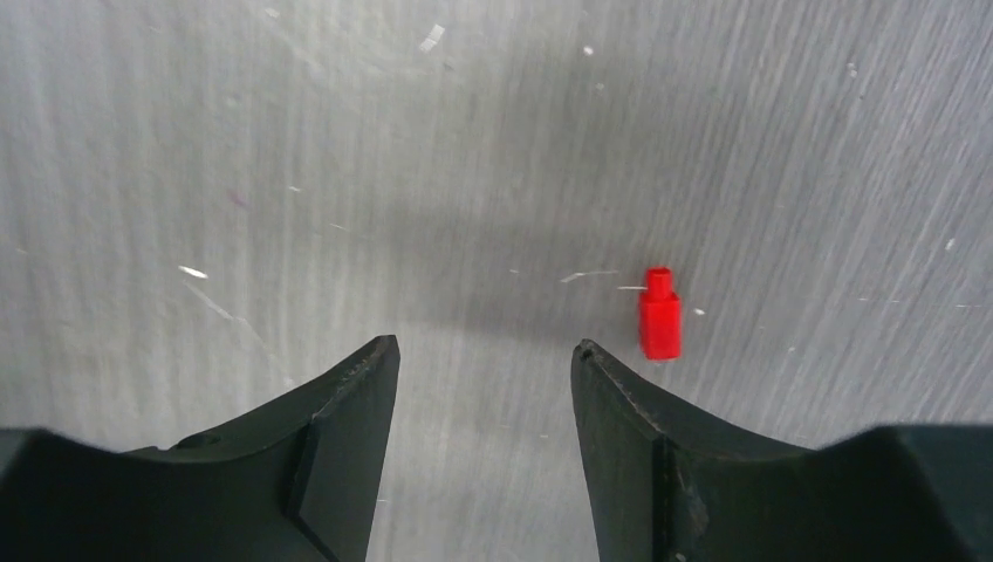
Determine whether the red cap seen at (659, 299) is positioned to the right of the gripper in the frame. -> Yes
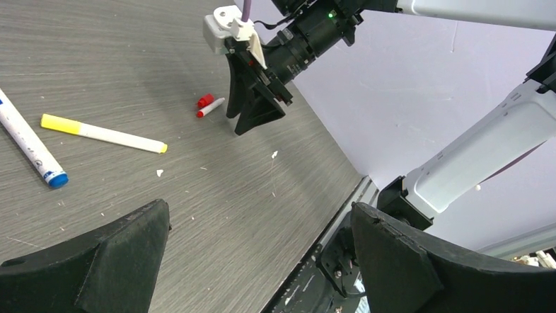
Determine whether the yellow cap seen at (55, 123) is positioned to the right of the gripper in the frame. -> No
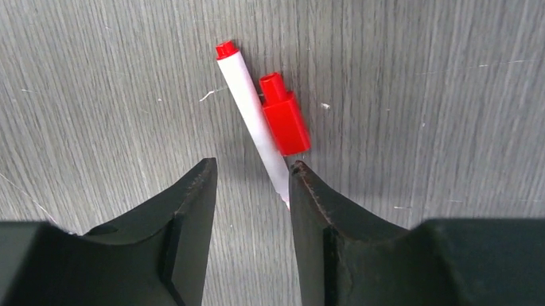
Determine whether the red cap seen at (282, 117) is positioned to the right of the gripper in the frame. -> Yes
